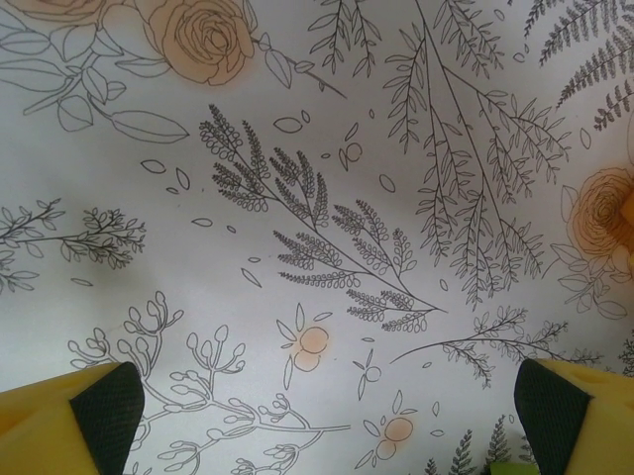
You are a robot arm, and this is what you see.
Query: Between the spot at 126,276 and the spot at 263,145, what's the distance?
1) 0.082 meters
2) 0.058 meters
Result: 2
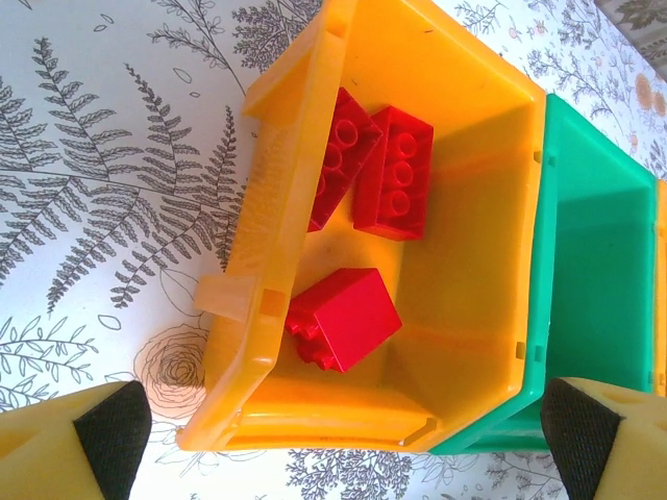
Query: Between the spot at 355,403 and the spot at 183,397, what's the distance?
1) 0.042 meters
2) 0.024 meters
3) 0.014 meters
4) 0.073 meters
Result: 4
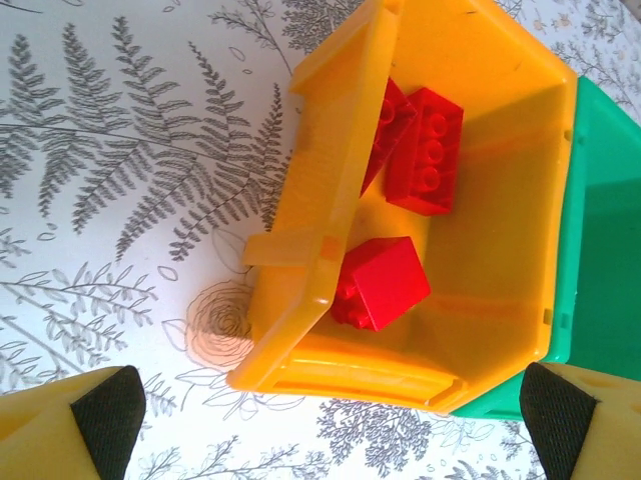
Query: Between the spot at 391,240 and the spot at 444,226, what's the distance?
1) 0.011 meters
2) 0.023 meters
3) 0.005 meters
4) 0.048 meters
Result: 4
